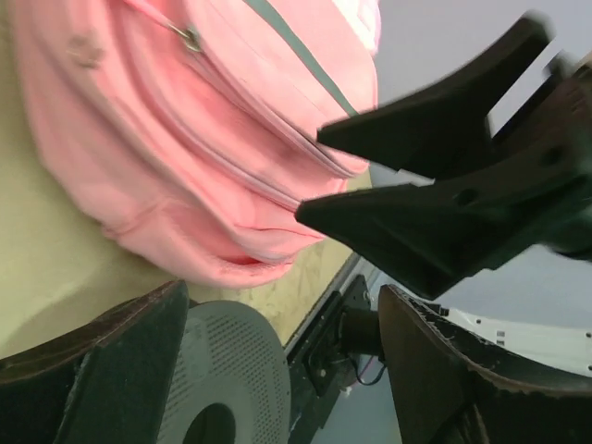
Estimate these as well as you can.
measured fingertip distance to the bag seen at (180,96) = 4.7 in
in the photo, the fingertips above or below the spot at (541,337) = above
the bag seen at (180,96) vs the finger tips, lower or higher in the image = higher
